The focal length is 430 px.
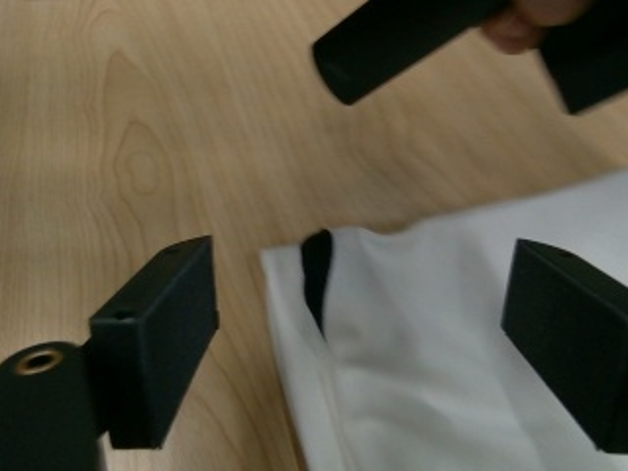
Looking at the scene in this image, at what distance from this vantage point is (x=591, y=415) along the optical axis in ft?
0.23

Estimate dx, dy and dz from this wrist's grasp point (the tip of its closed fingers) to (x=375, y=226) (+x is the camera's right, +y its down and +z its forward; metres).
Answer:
(0.014, -0.010, 0.061)

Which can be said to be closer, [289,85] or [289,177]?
[289,177]

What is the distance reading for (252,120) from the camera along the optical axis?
0.666ft

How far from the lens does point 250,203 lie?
0.572 feet

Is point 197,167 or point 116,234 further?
point 197,167

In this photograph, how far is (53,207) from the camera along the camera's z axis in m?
0.16

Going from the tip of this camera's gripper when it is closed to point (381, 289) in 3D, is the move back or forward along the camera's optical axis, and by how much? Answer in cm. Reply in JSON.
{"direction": "forward", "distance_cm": 4.1}

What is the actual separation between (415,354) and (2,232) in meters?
0.15

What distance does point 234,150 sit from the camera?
0.19m

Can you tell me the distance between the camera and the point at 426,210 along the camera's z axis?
18.1 cm

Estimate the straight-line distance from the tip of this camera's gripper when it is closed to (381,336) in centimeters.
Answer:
4.3

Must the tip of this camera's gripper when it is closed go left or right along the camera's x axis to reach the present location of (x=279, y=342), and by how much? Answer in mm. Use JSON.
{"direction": "left", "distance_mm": 22}

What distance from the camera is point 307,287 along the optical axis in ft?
0.50

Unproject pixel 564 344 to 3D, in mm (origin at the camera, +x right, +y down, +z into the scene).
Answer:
(46, 20, 77)

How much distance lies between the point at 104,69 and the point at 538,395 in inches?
9.32

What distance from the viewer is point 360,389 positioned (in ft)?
0.43

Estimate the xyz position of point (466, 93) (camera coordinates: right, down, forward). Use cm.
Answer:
(8.4, -7.9, 23.5)

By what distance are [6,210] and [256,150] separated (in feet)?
0.33

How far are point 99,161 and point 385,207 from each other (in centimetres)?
12.2

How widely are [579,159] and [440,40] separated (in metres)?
0.13

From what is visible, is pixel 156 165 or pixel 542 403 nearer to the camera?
pixel 542 403

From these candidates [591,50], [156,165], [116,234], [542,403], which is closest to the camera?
[591,50]

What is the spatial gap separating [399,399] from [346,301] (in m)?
0.04

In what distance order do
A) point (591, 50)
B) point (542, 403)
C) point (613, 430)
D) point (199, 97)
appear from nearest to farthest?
point (613, 430)
point (591, 50)
point (542, 403)
point (199, 97)

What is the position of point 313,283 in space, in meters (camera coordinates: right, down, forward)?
(0.000, 0.017, 0.153)

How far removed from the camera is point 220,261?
0.16m
